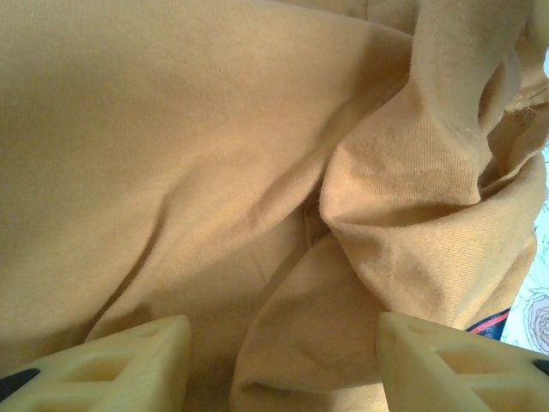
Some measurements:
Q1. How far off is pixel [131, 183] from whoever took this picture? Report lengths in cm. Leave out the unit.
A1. 9.2

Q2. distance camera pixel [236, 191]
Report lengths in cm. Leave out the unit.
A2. 10.5

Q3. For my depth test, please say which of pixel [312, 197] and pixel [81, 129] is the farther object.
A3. pixel [312, 197]

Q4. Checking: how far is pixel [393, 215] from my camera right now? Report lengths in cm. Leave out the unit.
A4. 10.4

